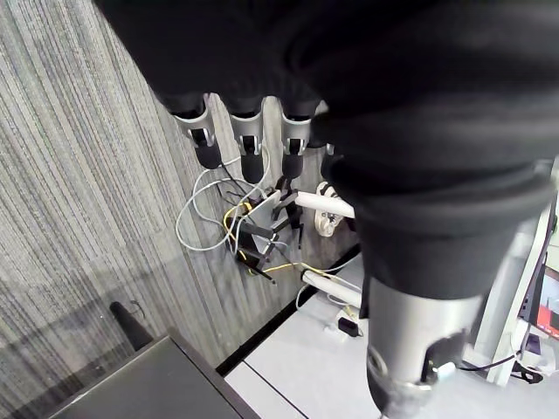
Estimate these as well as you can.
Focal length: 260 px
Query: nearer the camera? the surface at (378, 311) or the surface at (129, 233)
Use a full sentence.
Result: Comparing the surface at (378, 311) with the surface at (129, 233), the nearer to the camera is the surface at (378, 311).
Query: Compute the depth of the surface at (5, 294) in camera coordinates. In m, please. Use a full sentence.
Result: From where the picture was taken, the surface at (5, 294) is about 0.466 metres away.
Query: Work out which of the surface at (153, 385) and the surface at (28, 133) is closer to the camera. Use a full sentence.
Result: Comparing the surface at (153, 385) with the surface at (28, 133), the nearer to the camera is the surface at (153, 385).
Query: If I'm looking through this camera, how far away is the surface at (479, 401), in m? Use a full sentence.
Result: The surface at (479, 401) has a depth from the camera of 0.709 metres.
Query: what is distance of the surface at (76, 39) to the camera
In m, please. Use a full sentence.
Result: From the lens, the surface at (76, 39) is about 0.463 metres away.
